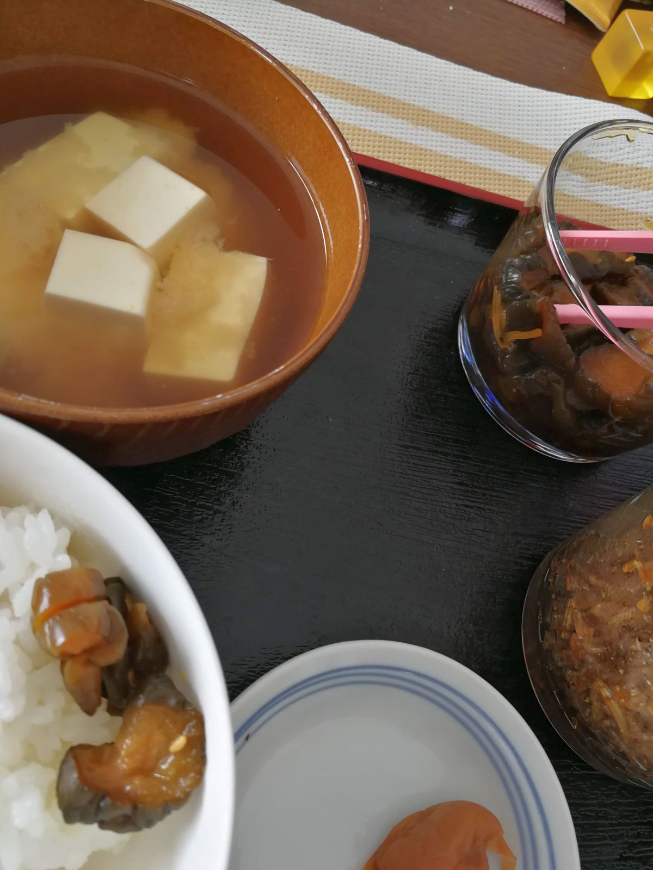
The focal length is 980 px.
[request] i need the depth for the soft tofu piece at x=204, y=311
[1] 205 millimetres
[2] 319 millimetres
[reply] [1] 205 millimetres
[request] From this photo, how wide is the soft tofu piece at x=204, y=311?
[1] 21 millimetres
[2] 32 millimetres
[reply] [1] 21 millimetres
